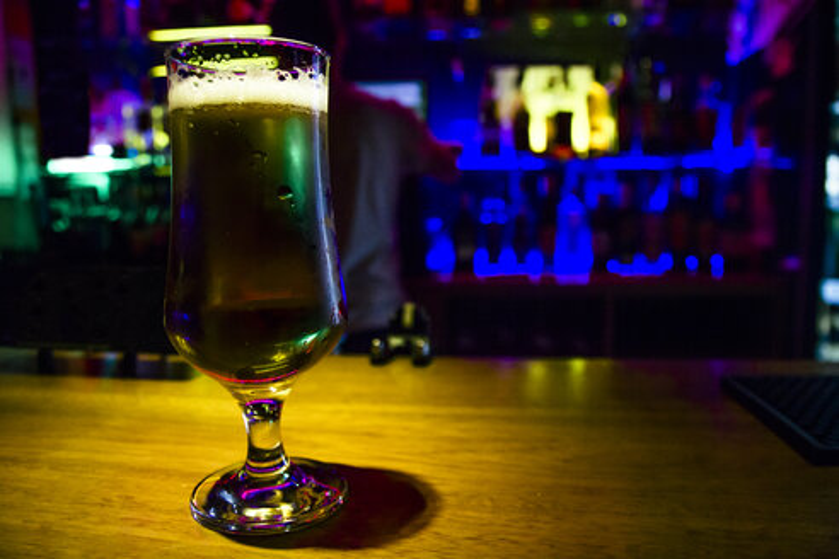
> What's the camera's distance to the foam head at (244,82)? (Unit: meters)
It's about 0.350 m away.
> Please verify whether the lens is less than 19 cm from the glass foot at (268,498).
No
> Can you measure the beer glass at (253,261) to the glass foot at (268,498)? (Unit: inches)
approx 3.8 in
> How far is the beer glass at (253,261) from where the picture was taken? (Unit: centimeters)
The camera is 35.2 cm from the beer glass at (253,261).
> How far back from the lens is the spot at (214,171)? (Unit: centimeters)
It's about 35.5 cm away.
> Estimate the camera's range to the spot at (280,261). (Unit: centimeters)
That's 35.5 cm.
